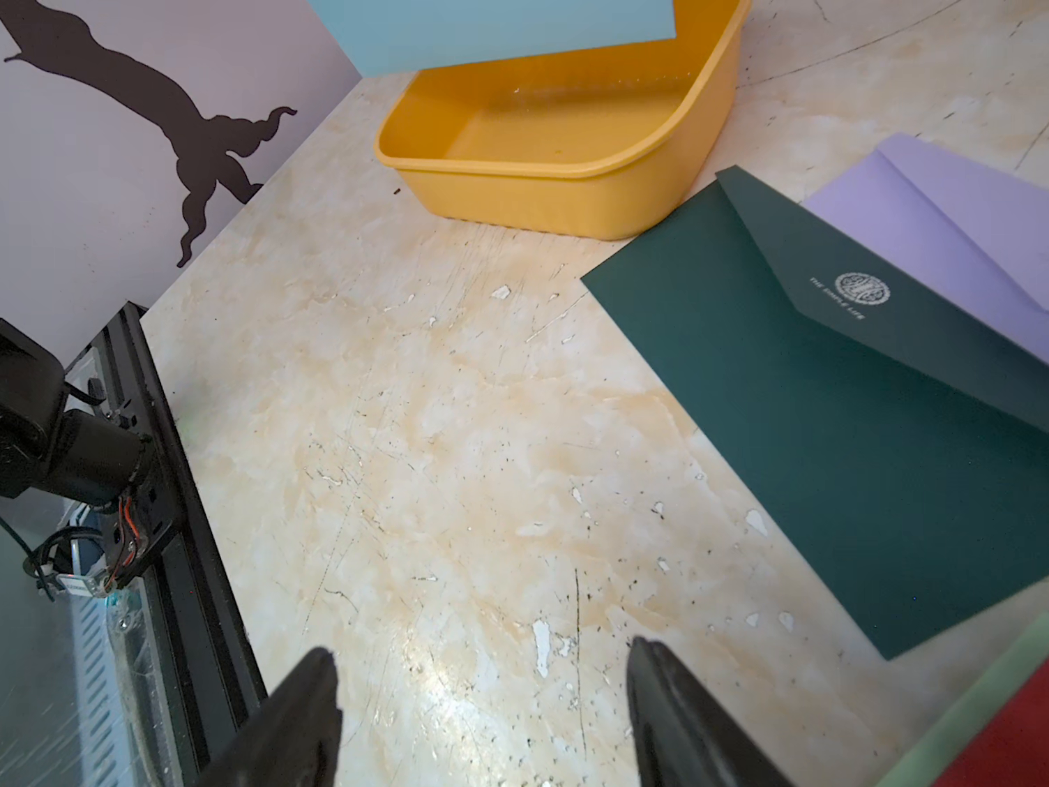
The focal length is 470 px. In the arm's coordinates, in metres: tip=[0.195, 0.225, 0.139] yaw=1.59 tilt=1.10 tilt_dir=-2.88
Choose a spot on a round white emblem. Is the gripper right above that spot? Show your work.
Round white emblem: pixel (860, 289)
Going straight down, the gripper lands at: (619, 703)
Gap right in the picture: about 0.133 m
Gap up in the picture: about 0.147 m
Picture right, in the arm's axes = (cos(yaw), sin(yaw)) = (cos(1.59), sin(1.59)) = (-0.019, 1.000)
Picture up, in the arm's axes = (-sin(yaw), cos(yaw)) = (-1.000, -0.019)
Move = gap right * picture right + gap up * picture up = 0.133 * (-0.019, 1.000) + 0.147 * (-1.000, -0.019) = (-0.150, 0.130) m
New position = tip + move = (0.195, 0.225) + (-0.150, 0.130) = (0.045, 0.355) m
Distance to move = sqrt((-0.150)^2 + 0.130^2) = 0.198 m
Lined up (within 0.02 m)? 0.198 >= 0.02, so no
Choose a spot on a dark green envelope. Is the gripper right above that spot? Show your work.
Dark green envelope: pixel (930, 501)
Going straight down, the gripper lands at: (619, 703)
Gap right in the picture: about 0.125 m
Gap up in the picture: about 0.060 m
Picture right, in the arm's axes = (cos(yaw), sin(yaw)) = (cos(1.59), sin(1.59)) = (-0.019, 1.000)
Picture up, in the arm's axes = (-sin(yaw), cos(yaw)) = (-1.000, -0.019)
Move = gap right * picture right + gap up * picture up = 0.125 * (-0.019, 1.000) + 0.060 * (-1.000, -0.019) = (-0.062, 0.124) m
New position = tip + move = (0.195, 0.225) + (-0.062, 0.124) = (0.133, 0.349) m
Distance to move = sqrt((-0.062)^2 + 0.124^2) = 0.139 m
Lined up (within 0.02 m)? 0.139 >= 0.02, so no
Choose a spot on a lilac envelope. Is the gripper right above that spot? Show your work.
Lilac envelope: pixel (967, 228)
Going straight down, the gripper lands at: (619, 703)
Gap right in the picture: about 0.183 m
Gap up in the picture: about 0.171 m
Picture right, in the arm's axes = (cos(yaw), sin(yaw)) = (cos(1.59), sin(1.59)) = (-0.019, 1.000)
Picture up, in the arm's axes = (-sin(yaw), cos(yaw)) = (-1.000, -0.019)
Move = gap right * picture right + gap up * picture up = 0.183 * (-0.019, 1.000) + 0.171 * (-1.000, -0.019) = (-0.174, 0.180) m
New position = tip + move = (0.195, 0.225) + (-0.174, 0.180) = (0.021, 0.405) m
Distance to move = sqrt((-0.174)^2 + 0.180^2) = 0.250 m
Lined up (within 0.02 m)? 0.250 >= 0.02, so no
